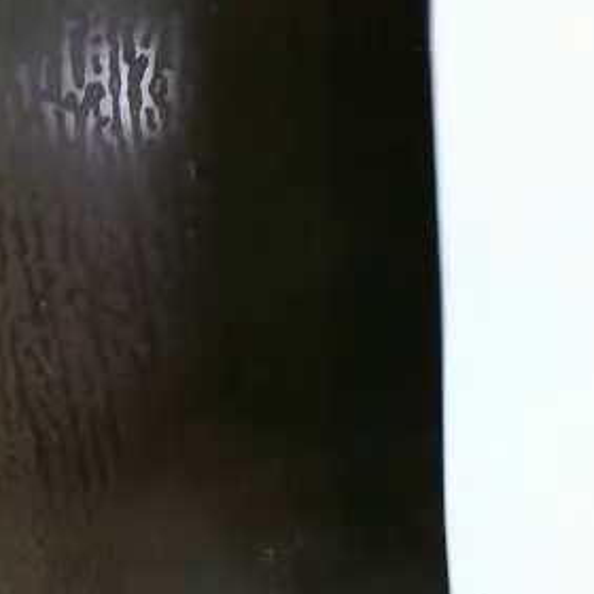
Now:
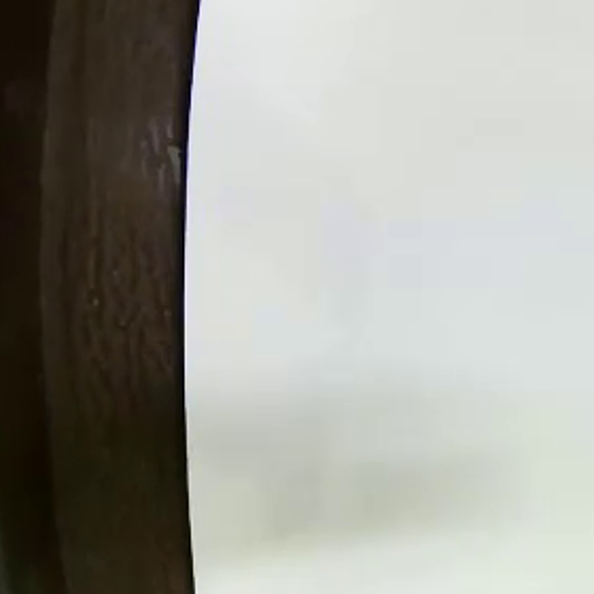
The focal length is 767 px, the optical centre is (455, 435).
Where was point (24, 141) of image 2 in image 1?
out of view
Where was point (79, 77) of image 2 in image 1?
out of view
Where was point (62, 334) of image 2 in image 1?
out of view
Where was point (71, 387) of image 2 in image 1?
out of view
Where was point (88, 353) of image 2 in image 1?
out of view
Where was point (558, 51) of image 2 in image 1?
out of view
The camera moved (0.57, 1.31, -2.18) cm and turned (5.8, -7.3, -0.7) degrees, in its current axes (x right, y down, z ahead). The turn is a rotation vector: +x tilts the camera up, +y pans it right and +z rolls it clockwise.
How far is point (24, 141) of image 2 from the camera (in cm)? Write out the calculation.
In image 1: out of view, so can't triangulate
Estimated depth ~ 10.7 cm
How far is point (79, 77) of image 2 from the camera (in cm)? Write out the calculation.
In image 1: out of view, so can't triangulate
Estimated depth ~ 10.8 cm
